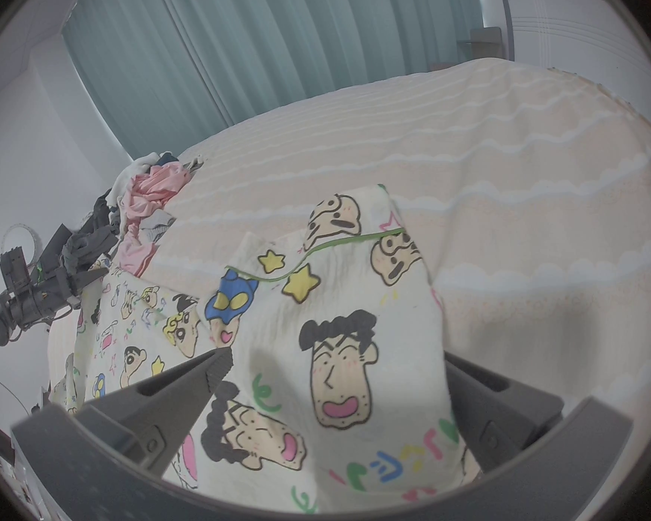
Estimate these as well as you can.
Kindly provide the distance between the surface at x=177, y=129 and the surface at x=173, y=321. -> 1.954 m
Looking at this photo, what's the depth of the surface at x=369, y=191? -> 0.135 m
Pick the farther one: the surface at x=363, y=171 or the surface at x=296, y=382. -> the surface at x=363, y=171
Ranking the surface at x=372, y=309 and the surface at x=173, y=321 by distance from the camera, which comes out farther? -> the surface at x=173, y=321
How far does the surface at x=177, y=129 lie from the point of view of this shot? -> 1.191 m
